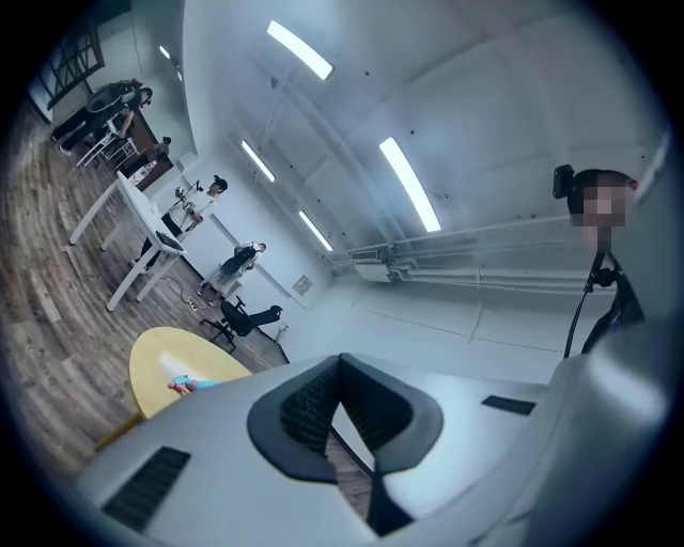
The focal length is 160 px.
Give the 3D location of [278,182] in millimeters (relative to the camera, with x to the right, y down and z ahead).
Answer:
(-1831, -2554, 4144)

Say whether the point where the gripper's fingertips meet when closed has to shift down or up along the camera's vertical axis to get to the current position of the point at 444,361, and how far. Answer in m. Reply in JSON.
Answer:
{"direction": "down", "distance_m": 1.275}

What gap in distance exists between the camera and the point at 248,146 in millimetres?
2974

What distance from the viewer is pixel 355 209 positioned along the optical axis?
367.6 cm

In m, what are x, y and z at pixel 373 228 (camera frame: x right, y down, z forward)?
(0.751, -1.020, 3.753)

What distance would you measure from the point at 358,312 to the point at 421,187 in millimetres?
3117

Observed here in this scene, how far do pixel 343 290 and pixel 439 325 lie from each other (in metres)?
3.248

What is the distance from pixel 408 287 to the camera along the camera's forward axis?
350.9 centimetres

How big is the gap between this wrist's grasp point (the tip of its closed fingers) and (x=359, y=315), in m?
3.916

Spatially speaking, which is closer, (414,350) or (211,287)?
(414,350)

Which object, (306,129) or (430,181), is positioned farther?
(306,129)

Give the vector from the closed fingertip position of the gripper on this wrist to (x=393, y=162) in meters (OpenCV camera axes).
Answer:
(0.604, -1.331, 1.550)

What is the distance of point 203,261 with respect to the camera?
3.753 m

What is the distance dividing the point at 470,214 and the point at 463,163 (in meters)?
0.857

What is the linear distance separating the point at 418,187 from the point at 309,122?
2.338 metres

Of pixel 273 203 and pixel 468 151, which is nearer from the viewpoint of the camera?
pixel 468 151

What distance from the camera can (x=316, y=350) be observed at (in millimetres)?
3814

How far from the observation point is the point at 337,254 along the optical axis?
207.40 inches

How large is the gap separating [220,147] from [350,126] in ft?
14.640

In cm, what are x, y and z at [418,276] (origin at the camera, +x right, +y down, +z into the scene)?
(145.0, 10.5, 290.5)

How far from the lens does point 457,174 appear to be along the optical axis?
1.966 meters

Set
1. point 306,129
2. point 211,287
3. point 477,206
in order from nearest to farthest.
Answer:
1. point 477,206
2. point 306,129
3. point 211,287

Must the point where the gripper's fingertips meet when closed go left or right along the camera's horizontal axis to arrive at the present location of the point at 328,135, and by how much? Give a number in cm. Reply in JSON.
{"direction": "left", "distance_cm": 25.5}

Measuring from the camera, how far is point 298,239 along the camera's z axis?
5.413m

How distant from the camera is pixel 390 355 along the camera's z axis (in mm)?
2588

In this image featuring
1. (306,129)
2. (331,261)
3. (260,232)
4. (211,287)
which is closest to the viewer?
(306,129)

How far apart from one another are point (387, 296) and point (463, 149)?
10.600 feet
